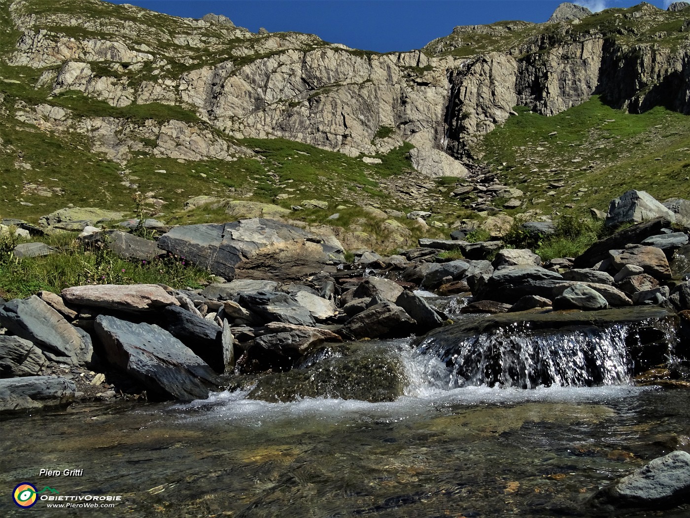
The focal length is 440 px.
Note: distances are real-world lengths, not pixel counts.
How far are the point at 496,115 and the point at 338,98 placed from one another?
2725cm

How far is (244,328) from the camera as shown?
31.2 feet

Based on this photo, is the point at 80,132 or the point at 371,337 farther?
the point at 80,132

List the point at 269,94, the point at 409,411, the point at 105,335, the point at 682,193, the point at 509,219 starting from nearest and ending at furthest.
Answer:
the point at 409,411, the point at 105,335, the point at 682,193, the point at 509,219, the point at 269,94

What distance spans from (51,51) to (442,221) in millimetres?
79216

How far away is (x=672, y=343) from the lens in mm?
7500

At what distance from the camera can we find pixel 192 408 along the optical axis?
6.62 m

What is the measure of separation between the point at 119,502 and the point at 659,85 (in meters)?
86.5

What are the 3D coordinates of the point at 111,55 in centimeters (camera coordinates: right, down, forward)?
(-4047, -3526, 7619)

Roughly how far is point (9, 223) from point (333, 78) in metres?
66.0

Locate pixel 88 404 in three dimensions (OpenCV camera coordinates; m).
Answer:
(-3.98, 2.26, 6.84)

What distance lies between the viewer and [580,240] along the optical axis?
682 inches

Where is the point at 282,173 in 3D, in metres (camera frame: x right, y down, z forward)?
(-7.83, -10.67, 55.28)

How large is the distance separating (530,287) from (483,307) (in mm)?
1277

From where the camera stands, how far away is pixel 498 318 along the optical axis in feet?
28.8

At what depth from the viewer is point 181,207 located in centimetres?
3869

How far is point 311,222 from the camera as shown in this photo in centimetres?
2070

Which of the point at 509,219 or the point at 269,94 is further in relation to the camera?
the point at 269,94

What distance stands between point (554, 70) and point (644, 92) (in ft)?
50.2

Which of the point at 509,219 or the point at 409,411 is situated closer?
the point at 409,411

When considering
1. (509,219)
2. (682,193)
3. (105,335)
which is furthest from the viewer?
(509,219)

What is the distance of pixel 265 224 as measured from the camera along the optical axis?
55.8 feet

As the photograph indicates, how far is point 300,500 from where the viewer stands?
3.25 meters
